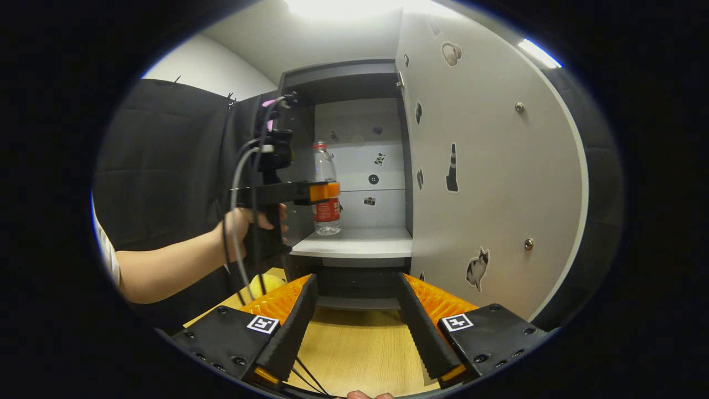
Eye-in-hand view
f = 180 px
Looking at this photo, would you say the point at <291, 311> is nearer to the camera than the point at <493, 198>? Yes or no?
yes
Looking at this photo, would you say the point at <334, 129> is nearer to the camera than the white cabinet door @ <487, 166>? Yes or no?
no
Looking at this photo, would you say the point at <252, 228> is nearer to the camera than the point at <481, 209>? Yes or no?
no
